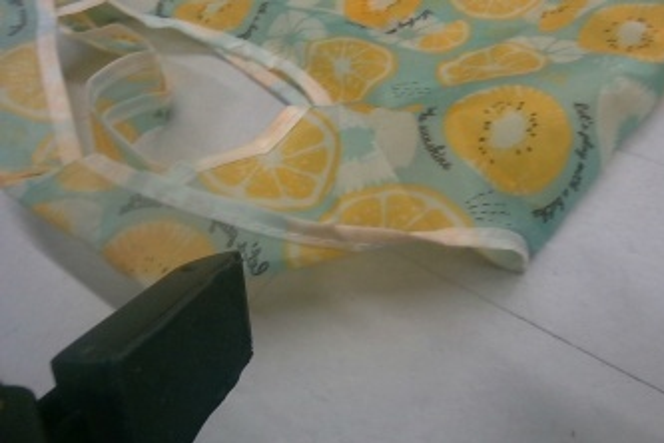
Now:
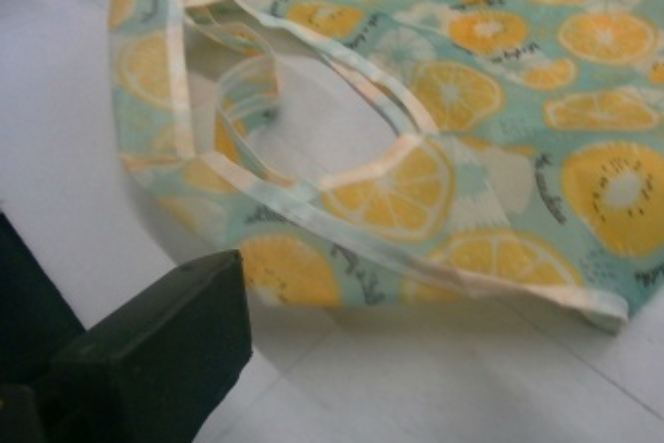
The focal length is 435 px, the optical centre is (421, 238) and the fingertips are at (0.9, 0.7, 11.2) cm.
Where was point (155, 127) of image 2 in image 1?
[33, 140]
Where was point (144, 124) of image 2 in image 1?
[20, 138]
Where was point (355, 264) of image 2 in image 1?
[235, 237]
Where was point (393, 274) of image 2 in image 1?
[275, 240]
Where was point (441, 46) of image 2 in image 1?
[333, 24]
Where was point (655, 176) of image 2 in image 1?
[539, 114]
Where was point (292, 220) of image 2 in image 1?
[167, 203]
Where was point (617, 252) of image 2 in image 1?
[508, 191]
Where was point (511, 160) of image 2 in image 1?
[396, 118]
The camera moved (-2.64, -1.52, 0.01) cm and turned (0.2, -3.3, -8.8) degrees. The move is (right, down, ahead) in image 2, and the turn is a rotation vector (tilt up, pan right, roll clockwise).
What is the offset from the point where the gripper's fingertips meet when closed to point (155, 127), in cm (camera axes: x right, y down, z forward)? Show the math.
Same point in image 1: (33, 140)
Lens distortion: small
With the camera's turn undone = (33, 140) rotated by (-0.2, 3.3, 8.8) degrees = (94, 93)
Parallax in x = 94 - 155 = -61 px
Pixels from centre = 94 - 421 = -327 px
Depth = (focal length * move right - pixels from centre * move ahead) / parallax = (435 * (-2.64) - (-327) * 0.01) / (-61) = (-1148.4 - (-3.27)) / (-61) = -1145.13 / (-61) = 18.8 cm
Right of the camera: about -11.6 cm
Down from the camera: about -4.9 cm
From the fingertips = (right, down, depth) - fingertips = (-11.6, -4.9, 18.8) - (0.9, 0.7, 11.2) = (-12.5, -5.6, 7.6) cm
Between the fingers? no
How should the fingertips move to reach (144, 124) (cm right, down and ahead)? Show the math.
Same point in image 1: (20, 138)
Lens distortion: small
With the camera's turn undone = (20, 138) rotated by (-0.2, 3.3, 8.8) degrees = (83, 89)
Parallax in x = 83 - 144 = -61 px
Pixels from centre = 83 - 421 = -338 px
Depth = (focal length * move right - pixels from centre * move ahead) / parallax = (435 * (-2.64) - (-338) * 0.01) / (-61) = (-1148.4 - (-3.38)) / (-61) = -1145.02 / (-61) = 18.8 cm
Right of the camera: about -12.1 cm
Down from the camera: about -5.0 cm
From the fingertips = (right, down, depth) - fingertips = (-12.1, -5.0, 18.8) - (0.9, 0.7, 11.2) = (-13.0, -5.7, 7.6) cm
Between the fingers? no
